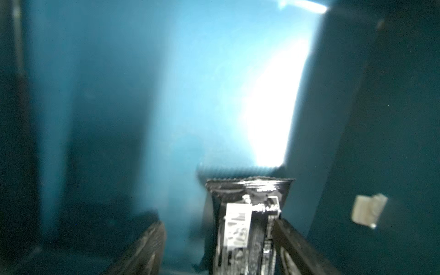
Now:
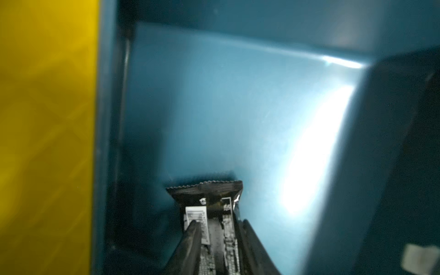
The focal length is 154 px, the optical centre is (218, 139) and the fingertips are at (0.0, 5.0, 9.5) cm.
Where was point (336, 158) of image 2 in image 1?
[297, 116]
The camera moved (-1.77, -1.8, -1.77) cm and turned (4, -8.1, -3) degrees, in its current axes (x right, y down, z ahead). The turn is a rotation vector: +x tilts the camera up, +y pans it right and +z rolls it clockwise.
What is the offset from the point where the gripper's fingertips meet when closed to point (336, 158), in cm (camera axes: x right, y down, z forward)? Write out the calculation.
Match in image 1: (297, 116)
Lens distortion: small, but non-square pixels can throw off triangulation
Depth ≈ 10.1 cm
Right of the camera = (x - centre x) × depth / focal length = (336 - 218) × 10.1 / 154 = 7.7 cm
Down from the camera = (y - centre y) × depth / focal length = (158 - 139) × 10.1 / 154 = 1.2 cm
From the fingertips = (right, down, depth) - fingertips = (7.7, 1.2, 10.1) - (0.0, 5.0, 9.5) = (7.7, -3.8, 0.6) cm
Would closing now pinch that exact spot? no
